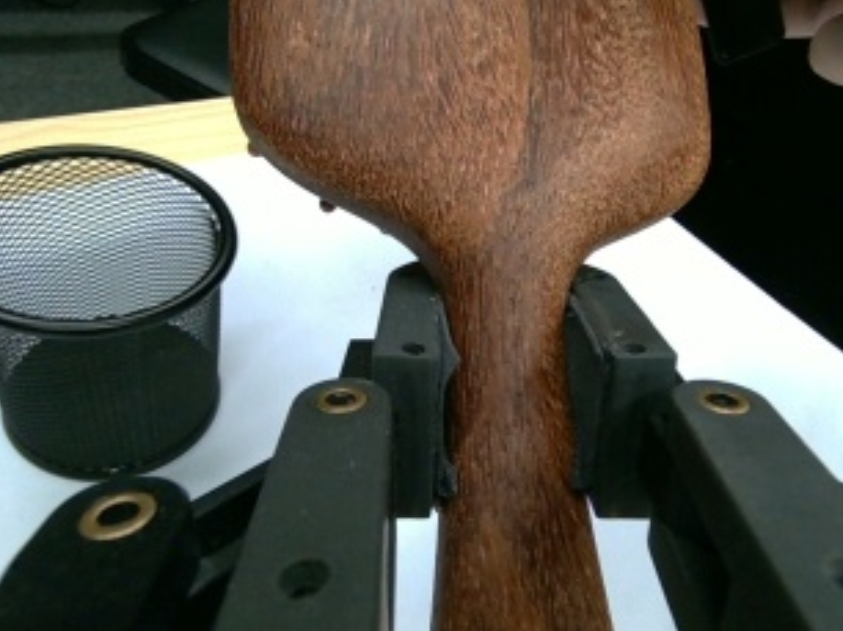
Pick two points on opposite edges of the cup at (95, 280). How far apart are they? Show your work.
True size ≈ 12.5 cm
Edges: (29, 153), (184, 449)
Size in pixels = √((184 − 29)² + (449 − 153)²) = 334 px
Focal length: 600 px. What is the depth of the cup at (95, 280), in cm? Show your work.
Depth = focal length × true size / size in pixels = 600 × 12.5 / 334 = 22.5 cm
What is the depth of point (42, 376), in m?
0.19
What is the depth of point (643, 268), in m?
0.45
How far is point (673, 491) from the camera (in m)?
0.07
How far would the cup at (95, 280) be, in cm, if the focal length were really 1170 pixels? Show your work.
Depth = focal length × true size / size in pixels = 1170 × 12.5 / 334 = 43.8 cm
